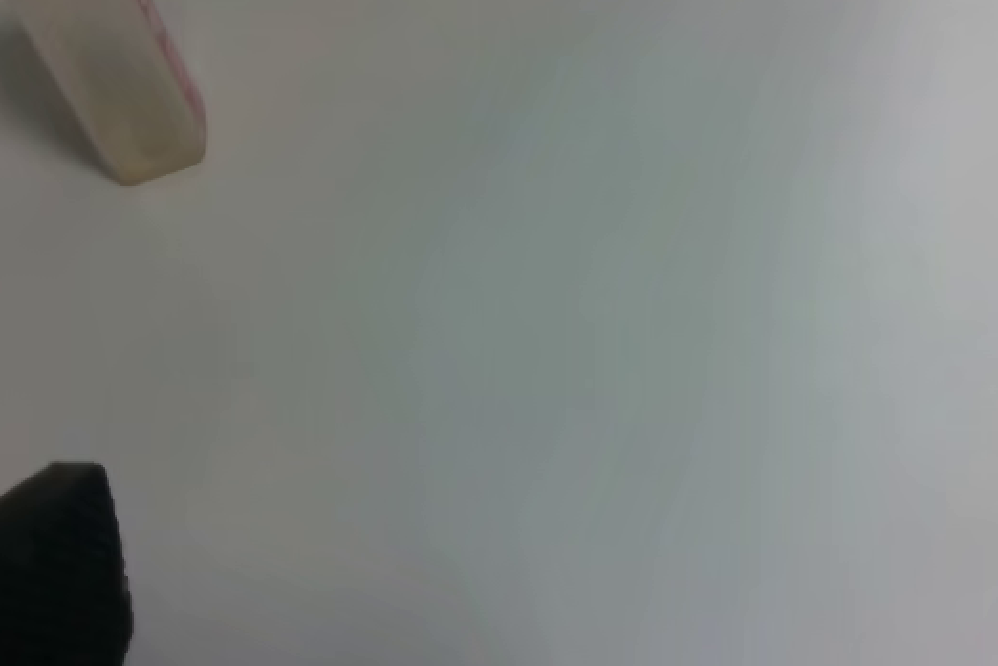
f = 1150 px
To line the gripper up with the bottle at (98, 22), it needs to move 0.158 m to the left.
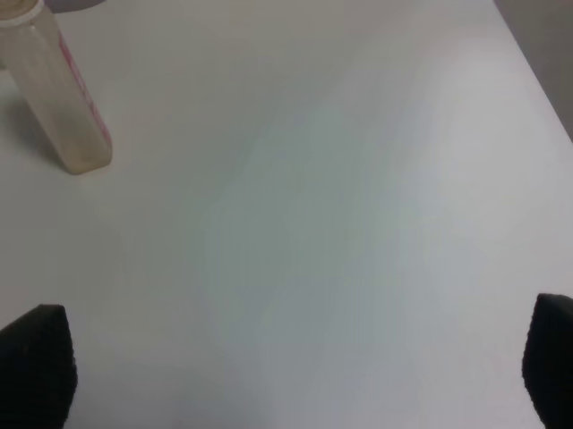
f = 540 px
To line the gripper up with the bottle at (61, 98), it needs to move 0.158 m to the left.
